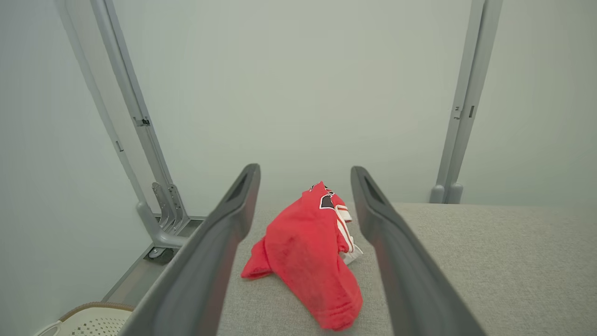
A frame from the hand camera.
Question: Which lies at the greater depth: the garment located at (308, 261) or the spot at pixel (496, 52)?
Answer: the spot at pixel (496, 52)

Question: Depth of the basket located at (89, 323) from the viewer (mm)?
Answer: about 492 mm

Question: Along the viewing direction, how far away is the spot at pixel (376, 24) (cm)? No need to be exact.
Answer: about 47 cm

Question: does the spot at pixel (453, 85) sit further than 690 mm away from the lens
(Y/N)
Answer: N

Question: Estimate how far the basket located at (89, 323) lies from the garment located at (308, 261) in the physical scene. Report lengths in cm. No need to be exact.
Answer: about 61 cm

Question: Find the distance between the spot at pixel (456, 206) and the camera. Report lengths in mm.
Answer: about 425 mm

